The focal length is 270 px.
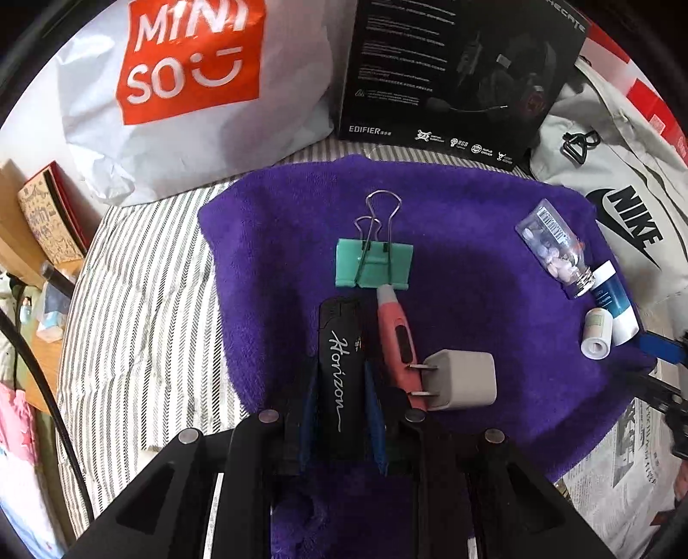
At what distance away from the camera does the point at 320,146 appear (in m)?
0.206

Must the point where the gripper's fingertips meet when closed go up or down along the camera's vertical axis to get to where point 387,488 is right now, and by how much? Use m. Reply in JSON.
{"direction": "down", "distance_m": 0.056}

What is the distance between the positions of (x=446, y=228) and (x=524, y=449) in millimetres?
156

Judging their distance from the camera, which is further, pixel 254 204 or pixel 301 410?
pixel 254 204

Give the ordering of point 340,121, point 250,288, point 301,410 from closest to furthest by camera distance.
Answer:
point 301,410
point 250,288
point 340,121

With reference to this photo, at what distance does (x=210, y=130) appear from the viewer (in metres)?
0.119

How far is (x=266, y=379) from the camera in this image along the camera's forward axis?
95 mm

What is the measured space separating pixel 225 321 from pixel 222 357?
0.034 meters

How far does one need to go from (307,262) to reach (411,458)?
11.1 cm

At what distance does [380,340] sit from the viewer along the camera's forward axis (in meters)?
0.126

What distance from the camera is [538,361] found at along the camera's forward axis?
0.134m

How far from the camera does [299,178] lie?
0.460ft

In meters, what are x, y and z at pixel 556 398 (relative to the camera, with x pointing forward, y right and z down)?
(0.123, 0.146, 0.068)

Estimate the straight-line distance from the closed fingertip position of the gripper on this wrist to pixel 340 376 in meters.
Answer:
0.019

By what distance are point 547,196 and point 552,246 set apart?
64mm

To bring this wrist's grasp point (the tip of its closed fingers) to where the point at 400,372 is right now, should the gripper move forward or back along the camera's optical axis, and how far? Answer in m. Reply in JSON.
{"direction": "back", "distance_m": 0.019}

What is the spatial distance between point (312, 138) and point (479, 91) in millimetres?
157

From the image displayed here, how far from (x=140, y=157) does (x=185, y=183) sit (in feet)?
0.152

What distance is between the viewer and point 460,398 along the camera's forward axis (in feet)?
0.321

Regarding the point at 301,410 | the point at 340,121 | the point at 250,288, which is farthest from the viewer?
the point at 340,121

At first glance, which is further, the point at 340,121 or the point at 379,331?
the point at 340,121

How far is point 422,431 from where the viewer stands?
6.7cm

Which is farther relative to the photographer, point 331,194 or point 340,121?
point 340,121

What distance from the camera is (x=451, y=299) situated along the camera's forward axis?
0.481ft

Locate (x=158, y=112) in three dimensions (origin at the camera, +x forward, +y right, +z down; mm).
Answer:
(91, -99, -102)

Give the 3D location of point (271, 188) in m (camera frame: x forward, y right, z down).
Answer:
(0.136, -0.038, -0.062)

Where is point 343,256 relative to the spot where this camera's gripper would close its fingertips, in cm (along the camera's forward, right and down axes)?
(0.5, 0.2, -5.6)
